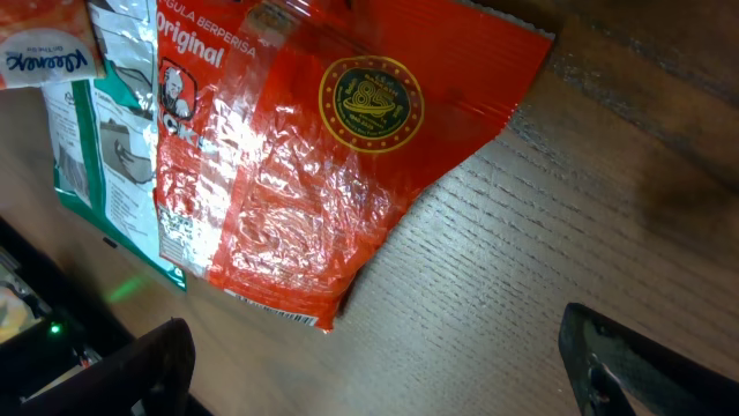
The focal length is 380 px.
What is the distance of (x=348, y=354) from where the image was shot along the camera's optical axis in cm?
20.9

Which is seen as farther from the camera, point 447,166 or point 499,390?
point 499,390

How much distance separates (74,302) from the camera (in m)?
0.417

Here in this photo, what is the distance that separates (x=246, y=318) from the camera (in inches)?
9.88

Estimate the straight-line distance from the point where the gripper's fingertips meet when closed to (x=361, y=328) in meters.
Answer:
0.104

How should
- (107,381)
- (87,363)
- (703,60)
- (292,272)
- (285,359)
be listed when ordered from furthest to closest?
(87,363) > (285,359) > (292,272) > (703,60) > (107,381)

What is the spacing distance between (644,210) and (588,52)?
4.8 centimetres

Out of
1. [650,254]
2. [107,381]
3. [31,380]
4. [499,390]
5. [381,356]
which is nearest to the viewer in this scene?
[107,381]

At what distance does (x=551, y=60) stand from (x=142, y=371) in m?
0.125

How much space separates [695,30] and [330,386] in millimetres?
234

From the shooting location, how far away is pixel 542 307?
13.7 centimetres

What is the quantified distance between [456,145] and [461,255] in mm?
55

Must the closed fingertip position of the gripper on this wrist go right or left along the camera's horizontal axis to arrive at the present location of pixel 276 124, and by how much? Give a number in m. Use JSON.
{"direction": "left", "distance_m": 0.025}

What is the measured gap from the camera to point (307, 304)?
15.7cm

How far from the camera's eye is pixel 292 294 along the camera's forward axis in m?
0.152

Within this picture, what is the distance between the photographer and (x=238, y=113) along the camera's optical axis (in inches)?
4.27

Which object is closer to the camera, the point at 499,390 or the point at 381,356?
the point at 499,390

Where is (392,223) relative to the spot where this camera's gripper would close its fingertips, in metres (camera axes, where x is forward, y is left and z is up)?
(0.025, -0.008, 0.029)

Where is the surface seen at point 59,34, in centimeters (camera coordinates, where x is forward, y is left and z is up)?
(16.6, 13.8, 7.7)

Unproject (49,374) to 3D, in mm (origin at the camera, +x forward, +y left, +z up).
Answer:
(387, 330, -176)

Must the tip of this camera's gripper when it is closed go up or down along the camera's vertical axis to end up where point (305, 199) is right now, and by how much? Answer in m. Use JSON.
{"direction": "up", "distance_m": 0.037}

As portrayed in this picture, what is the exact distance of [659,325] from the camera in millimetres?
118

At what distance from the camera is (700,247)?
0.104 meters

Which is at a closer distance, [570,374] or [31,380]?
[570,374]

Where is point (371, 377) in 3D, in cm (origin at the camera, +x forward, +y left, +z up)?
(20.8, -0.3, -9.5)

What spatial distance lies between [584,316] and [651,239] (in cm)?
4.4

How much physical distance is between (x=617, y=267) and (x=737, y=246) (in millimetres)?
28
